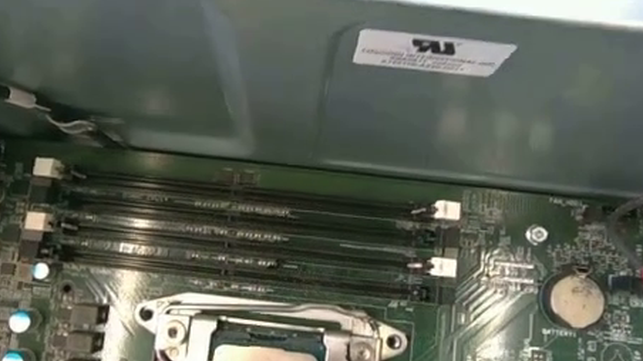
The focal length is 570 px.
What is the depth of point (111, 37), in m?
0.13
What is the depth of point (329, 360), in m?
0.20
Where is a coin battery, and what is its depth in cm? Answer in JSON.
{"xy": [571, 300], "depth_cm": 20.9}
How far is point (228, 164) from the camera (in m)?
0.22
